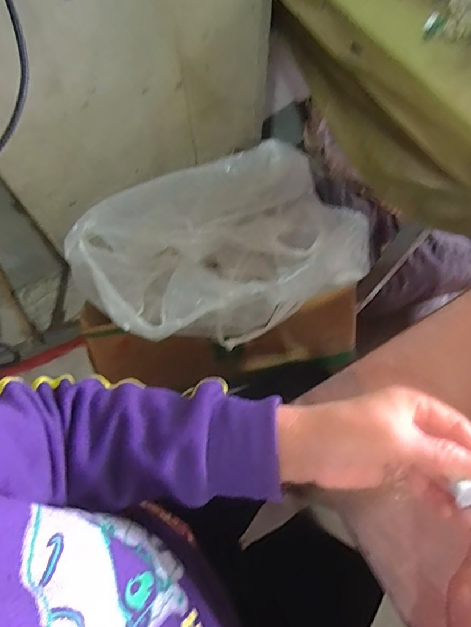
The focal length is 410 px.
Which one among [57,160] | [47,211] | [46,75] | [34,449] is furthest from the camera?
[47,211]

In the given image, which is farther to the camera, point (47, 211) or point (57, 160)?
point (47, 211)

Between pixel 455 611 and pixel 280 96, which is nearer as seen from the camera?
pixel 455 611

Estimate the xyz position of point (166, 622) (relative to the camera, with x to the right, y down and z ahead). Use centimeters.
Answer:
(-4.1, 18.1, 26.4)

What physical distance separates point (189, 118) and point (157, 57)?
0.414 ft

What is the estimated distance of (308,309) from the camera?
2.103 feet

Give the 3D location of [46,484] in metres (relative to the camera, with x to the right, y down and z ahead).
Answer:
(-0.117, 0.104, 0.267)

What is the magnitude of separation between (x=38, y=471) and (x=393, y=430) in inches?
8.81

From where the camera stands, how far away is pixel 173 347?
62.7 centimetres

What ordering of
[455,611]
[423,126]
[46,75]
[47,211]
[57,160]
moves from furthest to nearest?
[47,211] → [57,160] → [46,75] → [423,126] → [455,611]

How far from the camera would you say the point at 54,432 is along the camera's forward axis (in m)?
0.289

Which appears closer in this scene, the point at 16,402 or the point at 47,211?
the point at 16,402

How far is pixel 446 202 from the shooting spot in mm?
493

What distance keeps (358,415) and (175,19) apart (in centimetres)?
55.7

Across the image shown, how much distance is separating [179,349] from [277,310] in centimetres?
16.9

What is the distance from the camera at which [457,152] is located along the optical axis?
0.397 m

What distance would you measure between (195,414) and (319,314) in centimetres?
39.7

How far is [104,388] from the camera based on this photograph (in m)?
0.339

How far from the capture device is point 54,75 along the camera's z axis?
18.97 inches

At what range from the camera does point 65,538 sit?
23.0 centimetres

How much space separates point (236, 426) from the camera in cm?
30.0

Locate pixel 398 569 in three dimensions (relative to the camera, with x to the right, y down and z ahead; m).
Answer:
(0.115, 0.177, 0.304)

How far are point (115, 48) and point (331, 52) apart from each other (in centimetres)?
28.7
